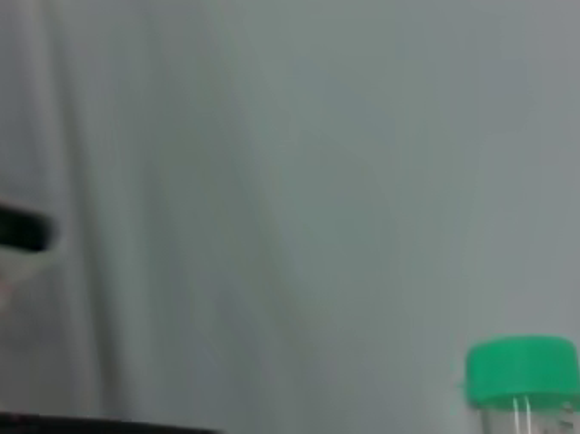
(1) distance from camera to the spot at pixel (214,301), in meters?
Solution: Roughly 1.148 meters
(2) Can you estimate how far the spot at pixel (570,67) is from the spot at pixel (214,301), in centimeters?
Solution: Roughly 56.6 centimeters
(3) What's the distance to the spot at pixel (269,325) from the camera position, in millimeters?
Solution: Roughly 1062 millimeters
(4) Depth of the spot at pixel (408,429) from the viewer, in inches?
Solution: Roughly 35.1 inches
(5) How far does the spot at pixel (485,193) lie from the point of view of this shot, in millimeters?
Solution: Roughly 773 millimeters
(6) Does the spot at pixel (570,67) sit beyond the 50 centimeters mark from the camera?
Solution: Yes
